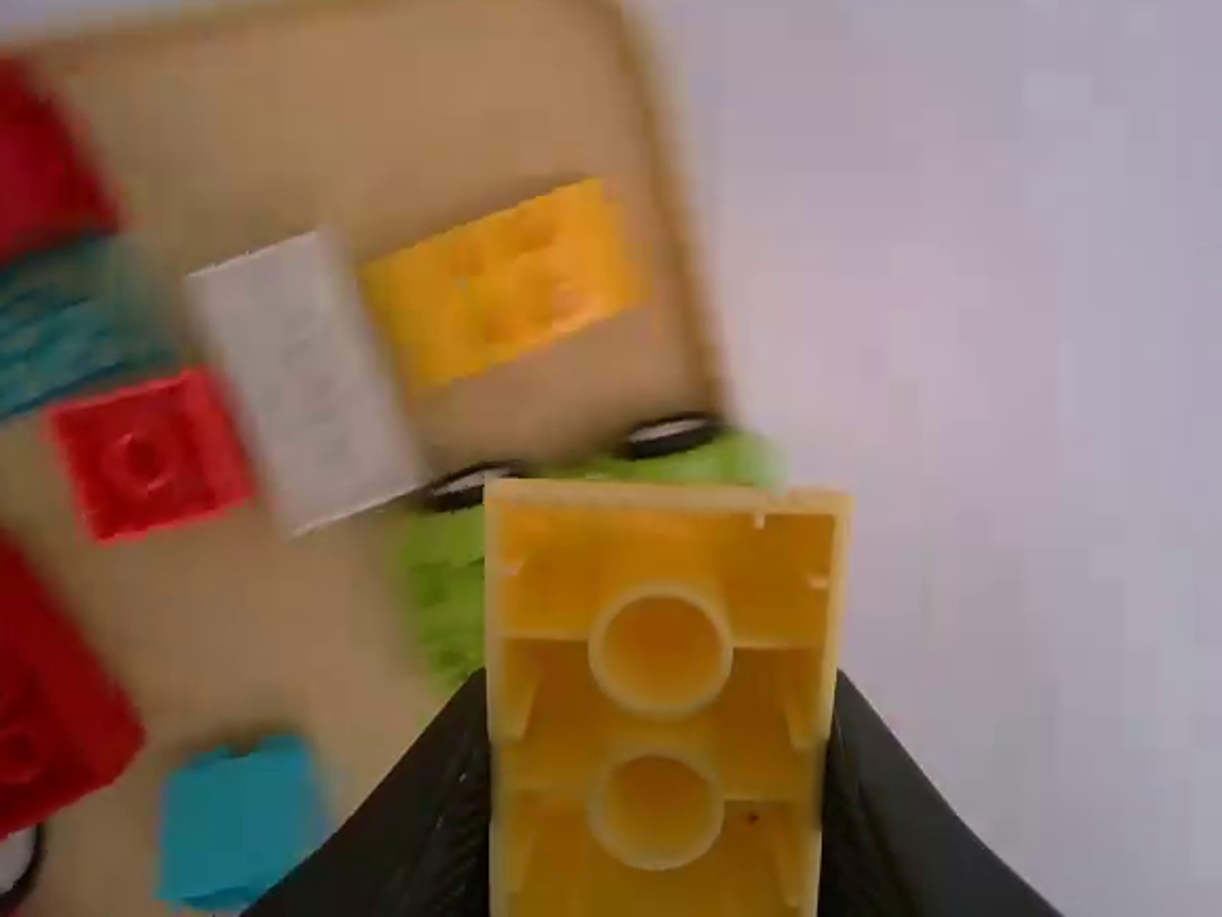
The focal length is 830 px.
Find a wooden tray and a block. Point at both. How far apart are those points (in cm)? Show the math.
Wooden tray: at (382, 106), depth: about 19.2 cm
Block: at (664, 616), depth: about 8.3 cm
Gap across the image: about 11.2 cm
Depth gap = 19.2 - 8.3 = 10.9 cm
Distance = sqrt(gap across the image^2 + depth gap^2) = sqrt(11.2^2 + 10.9^2) = 15.6 cm
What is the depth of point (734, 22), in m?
0.205
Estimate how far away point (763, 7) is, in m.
0.206
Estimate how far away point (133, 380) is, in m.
0.187
